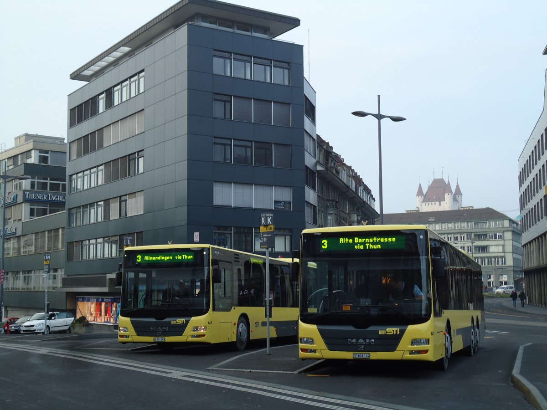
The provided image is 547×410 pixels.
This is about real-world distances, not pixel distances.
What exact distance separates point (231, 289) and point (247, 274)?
4.64 feet

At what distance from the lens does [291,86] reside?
4803 cm

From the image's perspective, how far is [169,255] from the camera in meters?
17.3

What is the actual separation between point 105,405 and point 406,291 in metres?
5.59

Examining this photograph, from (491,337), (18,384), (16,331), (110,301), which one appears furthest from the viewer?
(110,301)

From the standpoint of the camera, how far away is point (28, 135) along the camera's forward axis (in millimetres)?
78125

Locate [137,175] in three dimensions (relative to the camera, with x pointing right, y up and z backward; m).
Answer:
(-9.62, 2.08, -48.91)

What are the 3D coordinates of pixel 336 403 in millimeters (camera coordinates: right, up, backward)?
(858, -2716, -9469)

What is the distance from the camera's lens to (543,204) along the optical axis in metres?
68.3

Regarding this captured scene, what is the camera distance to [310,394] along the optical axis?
33.7ft

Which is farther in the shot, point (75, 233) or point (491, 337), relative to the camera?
point (75, 233)

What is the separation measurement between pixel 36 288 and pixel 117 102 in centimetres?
2335

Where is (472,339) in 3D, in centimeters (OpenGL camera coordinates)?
(513, -347, -1784)

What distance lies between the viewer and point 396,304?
12.1 metres

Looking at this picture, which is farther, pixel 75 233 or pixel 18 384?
pixel 75 233

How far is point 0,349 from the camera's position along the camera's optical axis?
1967 cm

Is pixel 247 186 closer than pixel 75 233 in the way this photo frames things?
Yes

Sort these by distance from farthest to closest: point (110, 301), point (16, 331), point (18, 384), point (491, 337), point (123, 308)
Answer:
1. point (110, 301)
2. point (16, 331)
3. point (491, 337)
4. point (123, 308)
5. point (18, 384)

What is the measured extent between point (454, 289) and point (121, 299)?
808 cm

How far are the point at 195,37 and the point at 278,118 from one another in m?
7.73

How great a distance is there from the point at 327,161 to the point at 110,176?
737 inches

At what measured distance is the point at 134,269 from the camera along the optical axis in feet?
57.1

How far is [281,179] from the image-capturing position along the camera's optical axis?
47250 millimetres
